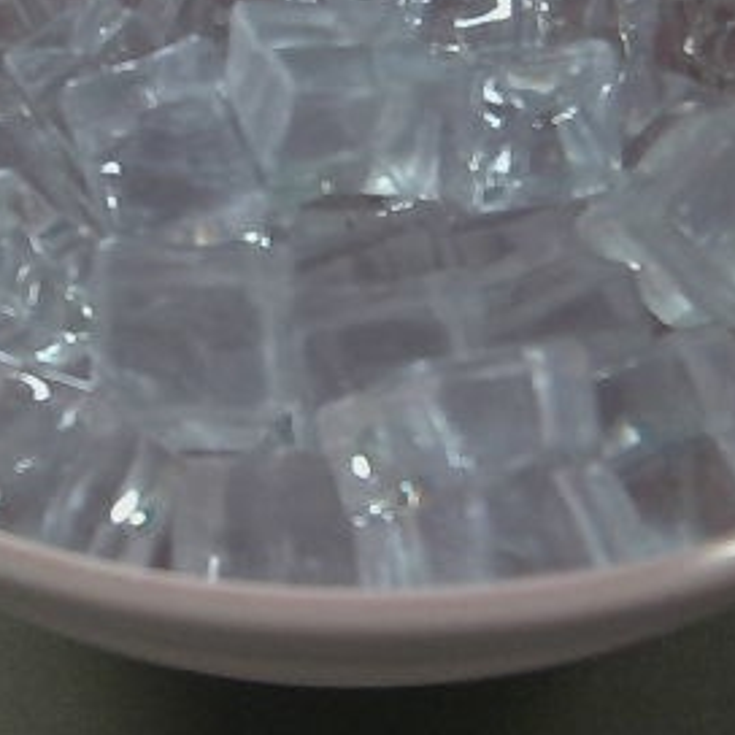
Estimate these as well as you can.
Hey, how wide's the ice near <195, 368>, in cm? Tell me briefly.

The physical width of the ice near <195, 368> comes out to 2.1 centimetres.

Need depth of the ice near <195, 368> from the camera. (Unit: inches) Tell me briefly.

In camera coordinates, the ice near <195, 368> has a depth of 5.5 inches.

